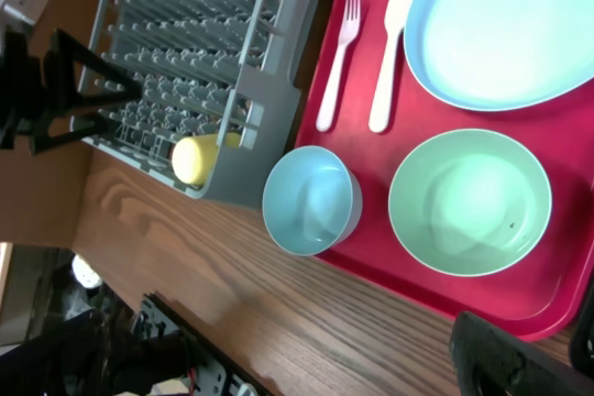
Prompt: How far left or right should I steer the arm to line up with the red tray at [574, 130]?
Response: 23.2 cm to the right.

Prompt: What is the projected distance from the fingertips to the red tray along the approach direction?
Response: 20.6 cm.

Prompt: Measure how far the red tray sits above or below the gripper's centerline in the wrist view.
Response: 0.3 cm up.

